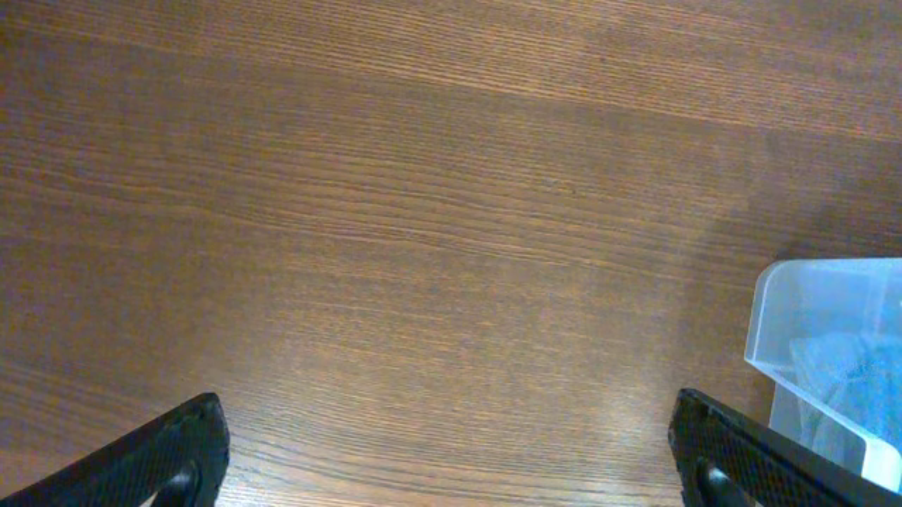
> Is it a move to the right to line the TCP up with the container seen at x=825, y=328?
Yes
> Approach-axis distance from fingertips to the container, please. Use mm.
168
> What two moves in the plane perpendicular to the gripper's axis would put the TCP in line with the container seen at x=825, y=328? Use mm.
right 238, then down 97
